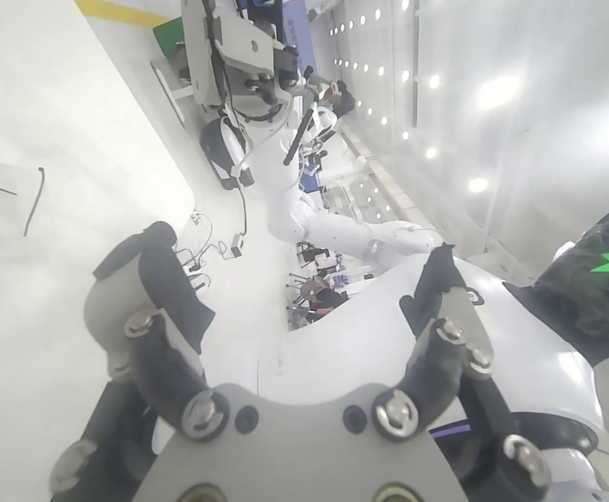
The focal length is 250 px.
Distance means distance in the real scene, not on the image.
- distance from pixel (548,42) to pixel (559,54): 23 centimeters
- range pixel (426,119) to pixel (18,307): 655 centimeters
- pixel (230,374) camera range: 42 centimeters
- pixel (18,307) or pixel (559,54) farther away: Pixel (559,54)
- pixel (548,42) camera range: 300 centimeters
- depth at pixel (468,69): 411 centimeters
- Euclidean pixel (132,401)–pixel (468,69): 586 centimeters
